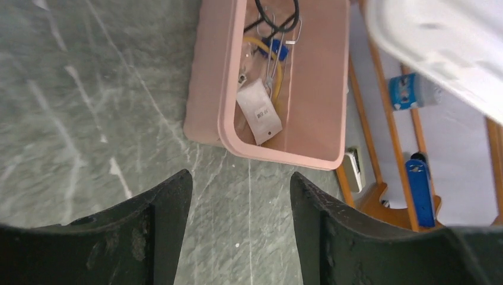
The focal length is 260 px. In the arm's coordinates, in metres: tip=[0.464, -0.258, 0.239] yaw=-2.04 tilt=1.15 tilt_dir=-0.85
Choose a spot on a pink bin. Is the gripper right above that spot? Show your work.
Pink bin: pixel (306, 145)
Going straight down, the gripper lands at: (131, 173)
Offset right in the picture ≈ 0.239 m
Offset up in the picture ≈ 0.048 m
Picture right, in the arm's axes = (cos(yaw), sin(yaw)) = (cos(-2.04), sin(-2.04)) = (-0.452, -0.892)
Picture up, in the arm's axes = (-sin(yaw), cos(yaw)) = (0.892, -0.452)
Move = offset right · picture right + offset up · picture up = 0.239 · (-0.452, -0.892) + 0.048 · (0.892, -0.452) = (-0.065, -0.235) m
Target = tip + move = (0.464, -0.258) + (-0.065, -0.235) = (0.399, -0.493) m
Length of the move = √((-0.065)² + (-0.235)²) = 0.244 m
Lined up (within 0.02 m)? 0.244 ≥ 0.02, so no
